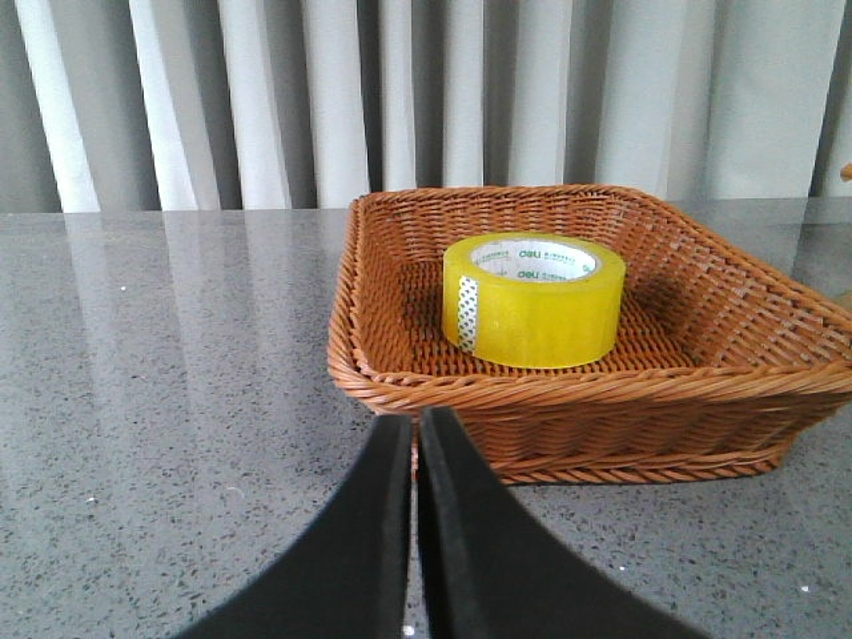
I'm curious how wide the tape is. Report lengths in centimeters. Leave out the unit. Answer: 10.5
What depth would a depth sensor at the camera report for the tape, in centimeters? Leave out the unit. Answer: 36.2
How far apart are the brown basket at 770,353 and the tape at 530,298 in real space, point to point, in centimeters? Leave out the unit. Answer: 12.5
